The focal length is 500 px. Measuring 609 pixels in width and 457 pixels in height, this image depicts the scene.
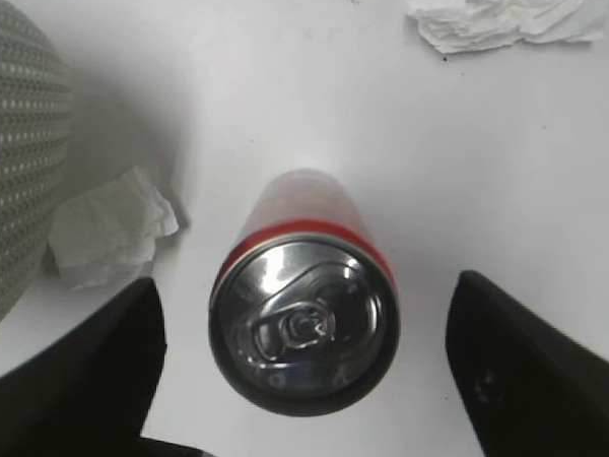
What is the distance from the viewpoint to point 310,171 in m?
0.271

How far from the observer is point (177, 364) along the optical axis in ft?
0.967

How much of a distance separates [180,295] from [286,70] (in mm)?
138

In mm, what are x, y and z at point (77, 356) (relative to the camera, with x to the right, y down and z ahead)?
(-38, 21, 85)

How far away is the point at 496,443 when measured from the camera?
3.90 inches

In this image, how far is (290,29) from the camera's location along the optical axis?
25.5cm

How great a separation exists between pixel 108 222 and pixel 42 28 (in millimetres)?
104

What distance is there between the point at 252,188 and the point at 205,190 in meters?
0.026

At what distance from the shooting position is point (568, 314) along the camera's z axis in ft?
0.948

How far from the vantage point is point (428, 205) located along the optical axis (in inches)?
10.85

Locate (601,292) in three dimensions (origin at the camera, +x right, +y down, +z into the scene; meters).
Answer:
(0.170, 0.037, 0.286)

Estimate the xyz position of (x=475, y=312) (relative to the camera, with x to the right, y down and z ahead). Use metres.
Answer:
(0.036, 0.017, 0.105)

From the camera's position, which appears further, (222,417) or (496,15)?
(222,417)

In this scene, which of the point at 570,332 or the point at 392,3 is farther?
the point at 570,332

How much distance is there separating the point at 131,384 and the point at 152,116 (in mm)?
191

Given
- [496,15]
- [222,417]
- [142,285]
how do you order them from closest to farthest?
[142,285]
[496,15]
[222,417]

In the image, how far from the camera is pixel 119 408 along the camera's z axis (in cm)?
9.8

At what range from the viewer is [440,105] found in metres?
0.263

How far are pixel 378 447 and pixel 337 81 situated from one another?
0.216 metres

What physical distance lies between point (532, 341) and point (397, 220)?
19.1cm

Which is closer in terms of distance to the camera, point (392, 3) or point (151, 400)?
point (151, 400)

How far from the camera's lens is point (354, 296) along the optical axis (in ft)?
0.448

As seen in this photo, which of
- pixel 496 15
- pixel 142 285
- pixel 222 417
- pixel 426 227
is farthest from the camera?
pixel 222 417
